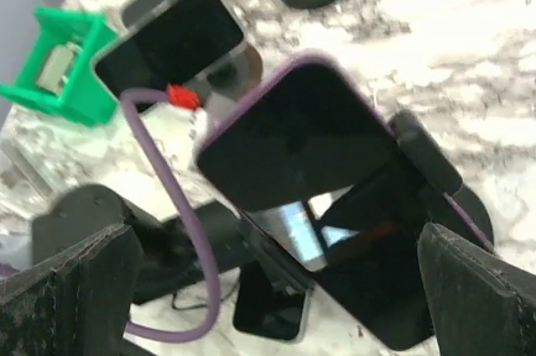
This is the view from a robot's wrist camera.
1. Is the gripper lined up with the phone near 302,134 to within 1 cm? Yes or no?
No.
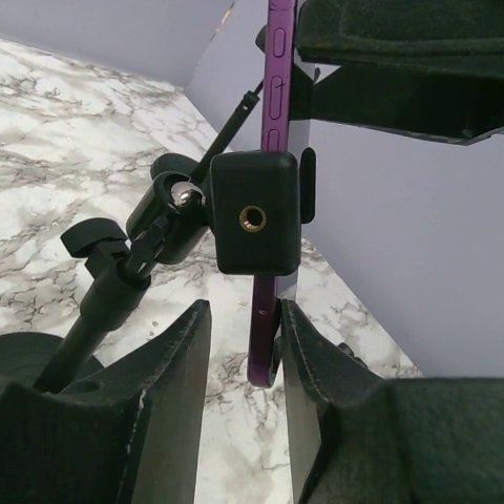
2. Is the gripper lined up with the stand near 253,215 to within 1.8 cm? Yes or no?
No.
